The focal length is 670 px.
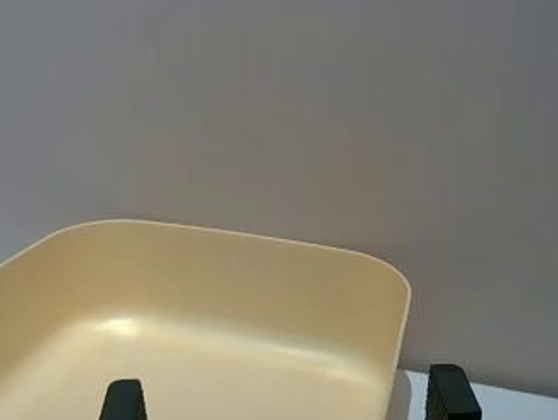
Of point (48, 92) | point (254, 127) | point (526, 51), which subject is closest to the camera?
point (526, 51)

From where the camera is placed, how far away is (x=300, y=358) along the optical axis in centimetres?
44.9

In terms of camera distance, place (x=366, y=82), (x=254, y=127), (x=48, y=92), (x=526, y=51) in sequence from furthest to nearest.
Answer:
(x=48, y=92) → (x=254, y=127) → (x=366, y=82) → (x=526, y=51)

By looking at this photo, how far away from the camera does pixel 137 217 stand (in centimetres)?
47.7

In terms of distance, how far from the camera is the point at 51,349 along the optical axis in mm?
447

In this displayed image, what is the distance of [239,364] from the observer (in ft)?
1.462

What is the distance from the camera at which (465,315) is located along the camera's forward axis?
0.429m

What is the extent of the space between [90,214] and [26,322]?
0.316 ft

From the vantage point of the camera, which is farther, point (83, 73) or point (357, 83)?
point (83, 73)

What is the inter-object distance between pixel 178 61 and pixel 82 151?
10.3 centimetres

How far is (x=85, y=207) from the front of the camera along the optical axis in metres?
0.486

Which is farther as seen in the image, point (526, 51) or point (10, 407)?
point (10, 407)

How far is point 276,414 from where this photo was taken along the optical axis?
0.402 metres

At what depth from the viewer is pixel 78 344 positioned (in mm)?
460

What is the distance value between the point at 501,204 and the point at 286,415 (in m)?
0.180

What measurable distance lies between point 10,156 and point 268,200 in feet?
0.648

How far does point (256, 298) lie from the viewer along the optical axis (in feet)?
1.511

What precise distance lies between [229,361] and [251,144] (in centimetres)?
14.7

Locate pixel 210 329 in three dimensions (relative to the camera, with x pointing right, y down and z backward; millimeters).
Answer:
(-49, 85, -472)

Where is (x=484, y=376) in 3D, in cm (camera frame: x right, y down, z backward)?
(13.8, 11.2, -44.2)

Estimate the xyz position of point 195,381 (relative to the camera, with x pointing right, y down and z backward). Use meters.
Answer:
(-0.055, 0.112, -0.429)

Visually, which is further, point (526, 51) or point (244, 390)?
point (244, 390)

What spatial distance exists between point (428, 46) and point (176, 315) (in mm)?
253
